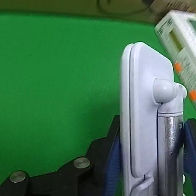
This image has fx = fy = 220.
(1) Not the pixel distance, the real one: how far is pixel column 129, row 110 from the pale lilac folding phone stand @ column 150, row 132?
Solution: Approx. 0.7 inches.
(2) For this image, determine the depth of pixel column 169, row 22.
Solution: Approx. 9.9 inches.
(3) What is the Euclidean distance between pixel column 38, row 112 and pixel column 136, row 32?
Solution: Approx. 6.4 inches.
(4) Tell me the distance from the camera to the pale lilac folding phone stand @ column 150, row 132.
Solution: Approx. 4.3 inches.
